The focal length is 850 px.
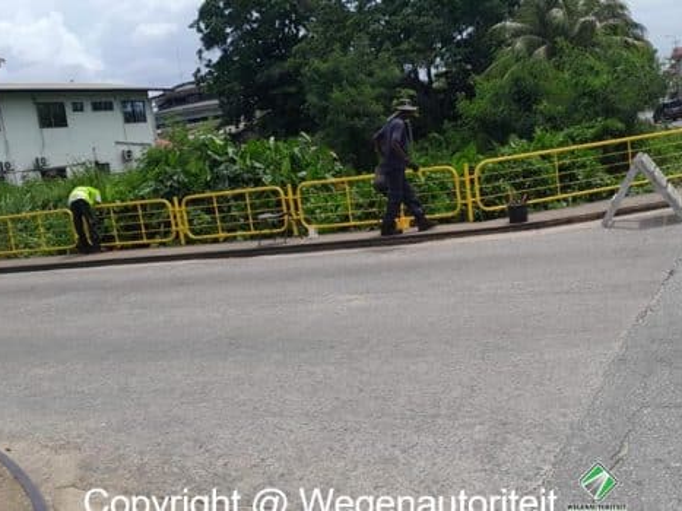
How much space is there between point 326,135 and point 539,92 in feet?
58.7

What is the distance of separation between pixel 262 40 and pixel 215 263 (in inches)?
1567

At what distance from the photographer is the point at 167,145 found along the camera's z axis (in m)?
22.1

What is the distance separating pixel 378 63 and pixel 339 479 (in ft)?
121

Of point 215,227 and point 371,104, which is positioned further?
point 371,104

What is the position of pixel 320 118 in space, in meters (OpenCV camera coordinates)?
(-1.00, -6.72, 41.93)

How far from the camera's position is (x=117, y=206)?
1804 cm

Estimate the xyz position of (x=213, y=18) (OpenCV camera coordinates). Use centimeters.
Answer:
(-775, -1453, 5253)

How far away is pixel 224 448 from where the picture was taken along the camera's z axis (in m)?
5.53

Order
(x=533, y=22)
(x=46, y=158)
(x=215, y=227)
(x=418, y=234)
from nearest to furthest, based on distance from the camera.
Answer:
(x=418, y=234) < (x=215, y=227) < (x=533, y=22) < (x=46, y=158)

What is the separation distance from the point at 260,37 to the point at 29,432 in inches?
1893

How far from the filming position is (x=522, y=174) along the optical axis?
50.5 feet

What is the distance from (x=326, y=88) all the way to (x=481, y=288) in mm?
32813

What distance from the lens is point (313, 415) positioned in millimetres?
5886

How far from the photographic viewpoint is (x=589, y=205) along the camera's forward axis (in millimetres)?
14353

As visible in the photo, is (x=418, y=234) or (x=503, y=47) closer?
(x=418, y=234)

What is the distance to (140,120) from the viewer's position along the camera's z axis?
162ft

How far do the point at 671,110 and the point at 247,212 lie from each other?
45934mm

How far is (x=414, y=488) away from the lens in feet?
14.9

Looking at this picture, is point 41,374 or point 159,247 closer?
point 41,374

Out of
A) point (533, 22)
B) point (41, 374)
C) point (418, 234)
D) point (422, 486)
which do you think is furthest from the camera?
point (533, 22)

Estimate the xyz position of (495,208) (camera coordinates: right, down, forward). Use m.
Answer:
(2.66, -0.82, 14.47)

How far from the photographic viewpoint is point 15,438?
20.7ft
